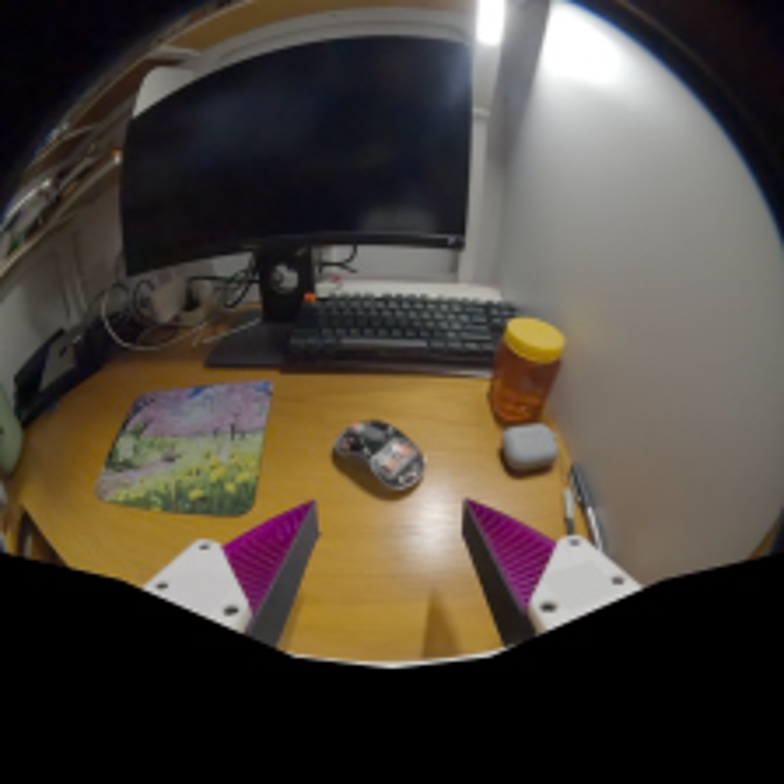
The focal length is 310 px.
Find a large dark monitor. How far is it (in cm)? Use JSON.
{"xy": [348, 141], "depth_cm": 26.8}
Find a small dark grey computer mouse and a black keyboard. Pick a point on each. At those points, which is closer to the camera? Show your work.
Small dark grey computer mouse: pixel (393, 460), depth ≈ 29.4 cm
Black keyboard: pixel (421, 334), depth ≈ 43.1 cm
Depths: 29.4 < 43.1
Closer: small dark grey computer mouse
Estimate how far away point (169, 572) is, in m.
0.070
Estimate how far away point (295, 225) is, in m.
0.334
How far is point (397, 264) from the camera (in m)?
0.643
